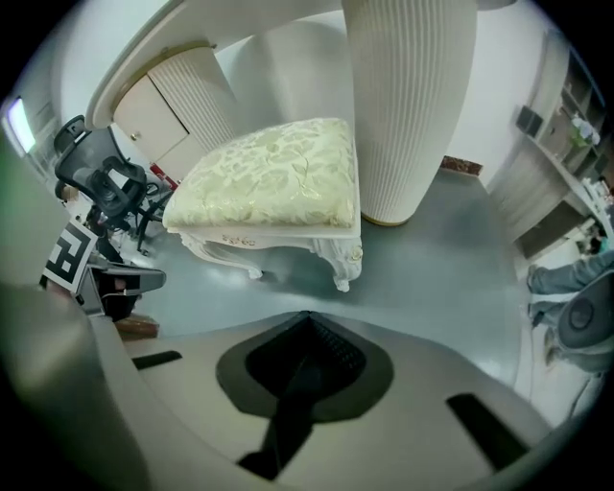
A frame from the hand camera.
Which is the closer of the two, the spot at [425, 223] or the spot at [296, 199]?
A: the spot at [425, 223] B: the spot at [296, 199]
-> B
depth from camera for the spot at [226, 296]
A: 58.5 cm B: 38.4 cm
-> A
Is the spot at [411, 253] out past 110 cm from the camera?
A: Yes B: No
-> B
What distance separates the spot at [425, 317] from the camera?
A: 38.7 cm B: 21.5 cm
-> A
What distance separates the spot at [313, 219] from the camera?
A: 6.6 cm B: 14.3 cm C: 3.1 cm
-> B
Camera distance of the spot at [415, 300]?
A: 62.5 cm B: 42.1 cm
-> B
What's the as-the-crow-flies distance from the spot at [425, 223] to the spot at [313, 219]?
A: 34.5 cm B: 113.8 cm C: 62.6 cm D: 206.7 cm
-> C
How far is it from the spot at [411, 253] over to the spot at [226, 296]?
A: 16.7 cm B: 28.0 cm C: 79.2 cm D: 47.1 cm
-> C
